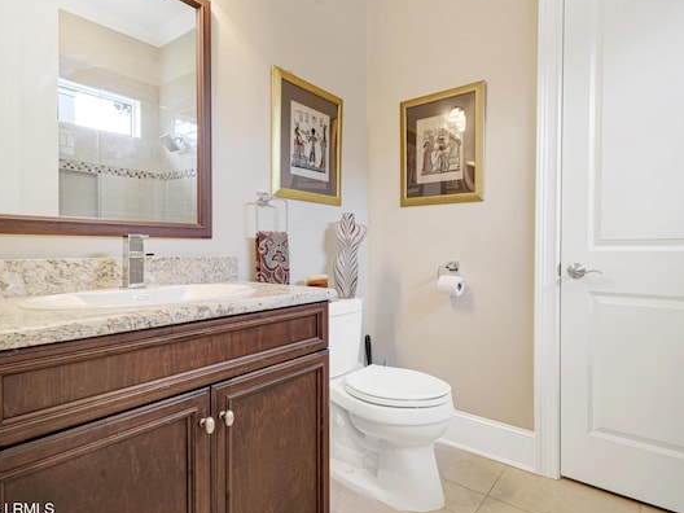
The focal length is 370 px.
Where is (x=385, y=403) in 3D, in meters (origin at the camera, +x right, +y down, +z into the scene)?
(0.17, 0.56, 1.38)

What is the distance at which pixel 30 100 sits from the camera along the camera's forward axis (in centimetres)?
112

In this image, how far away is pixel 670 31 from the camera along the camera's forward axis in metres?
1.34

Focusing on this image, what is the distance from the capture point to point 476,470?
1687mm

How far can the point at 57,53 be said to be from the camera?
1.16 meters

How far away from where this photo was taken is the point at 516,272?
174cm

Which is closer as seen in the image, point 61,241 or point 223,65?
point 61,241

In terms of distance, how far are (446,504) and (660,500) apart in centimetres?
85

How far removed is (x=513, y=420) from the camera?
1742 millimetres

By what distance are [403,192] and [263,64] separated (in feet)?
3.24

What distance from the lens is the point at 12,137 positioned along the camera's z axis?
110cm

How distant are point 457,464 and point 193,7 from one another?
229 cm

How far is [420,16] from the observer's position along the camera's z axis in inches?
82.0

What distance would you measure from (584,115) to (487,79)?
524 mm

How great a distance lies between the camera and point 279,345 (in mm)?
1046

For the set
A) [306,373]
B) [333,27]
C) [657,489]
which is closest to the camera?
[306,373]

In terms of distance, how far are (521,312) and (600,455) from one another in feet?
2.18

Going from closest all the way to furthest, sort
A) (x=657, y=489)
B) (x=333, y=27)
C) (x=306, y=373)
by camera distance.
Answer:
(x=306, y=373) → (x=657, y=489) → (x=333, y=27)

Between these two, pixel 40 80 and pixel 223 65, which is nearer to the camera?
pixel 40 80

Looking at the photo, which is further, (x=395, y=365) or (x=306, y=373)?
(x=395, y=365)

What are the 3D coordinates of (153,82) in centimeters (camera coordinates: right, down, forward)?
(-68, -63, 138)

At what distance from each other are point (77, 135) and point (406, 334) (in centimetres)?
175

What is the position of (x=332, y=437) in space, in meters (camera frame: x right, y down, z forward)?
(-0.04, 0.87, 1.76)
